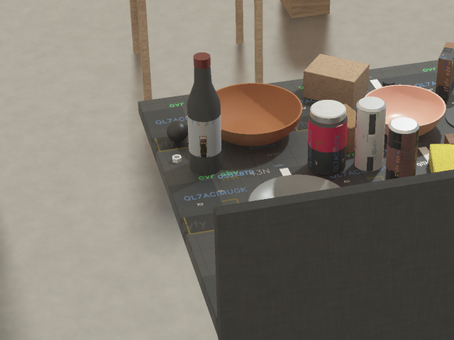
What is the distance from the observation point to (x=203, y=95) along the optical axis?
2048 mm

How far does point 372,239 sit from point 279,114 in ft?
2.100

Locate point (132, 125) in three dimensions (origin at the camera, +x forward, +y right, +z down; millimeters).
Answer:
(3813, -310, -148)

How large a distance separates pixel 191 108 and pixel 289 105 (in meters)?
0.278

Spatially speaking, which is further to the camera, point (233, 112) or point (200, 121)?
point (233, 112)

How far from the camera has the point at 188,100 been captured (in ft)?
6.796

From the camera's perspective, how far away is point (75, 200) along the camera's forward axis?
11.354 ft

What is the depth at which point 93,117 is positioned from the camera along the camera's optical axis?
3.857m

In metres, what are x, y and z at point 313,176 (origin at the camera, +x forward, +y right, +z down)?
(2.088, 0.156, 0.011)

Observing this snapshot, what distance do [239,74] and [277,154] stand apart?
1.920 metres

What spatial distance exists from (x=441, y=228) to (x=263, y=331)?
0.997 feet

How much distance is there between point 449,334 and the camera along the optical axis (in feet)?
5.993

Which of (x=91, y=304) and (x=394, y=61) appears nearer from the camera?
(x=91, y=304)

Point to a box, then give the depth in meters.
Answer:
(445, 71), 2.313 meters

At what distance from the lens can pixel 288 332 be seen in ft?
5.715

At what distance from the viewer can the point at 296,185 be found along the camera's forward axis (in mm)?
2079

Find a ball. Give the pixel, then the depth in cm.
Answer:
[176,131], 220.2 cm

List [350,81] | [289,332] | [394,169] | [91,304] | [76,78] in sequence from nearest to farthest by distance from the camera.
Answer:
[289,332]
[394,169]
[350,81]
[91,304]
[76,78]

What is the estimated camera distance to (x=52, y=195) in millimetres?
3485
